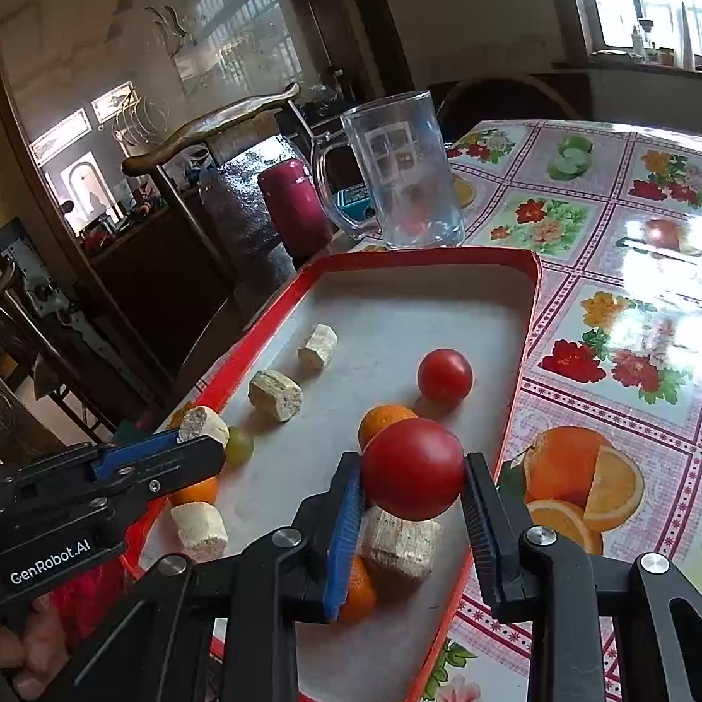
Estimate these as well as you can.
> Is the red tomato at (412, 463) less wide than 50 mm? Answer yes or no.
Yes
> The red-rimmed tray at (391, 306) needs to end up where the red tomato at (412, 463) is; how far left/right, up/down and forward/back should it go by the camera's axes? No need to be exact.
Right: 15 mm, then down: 72 mm, then back: 204 mm
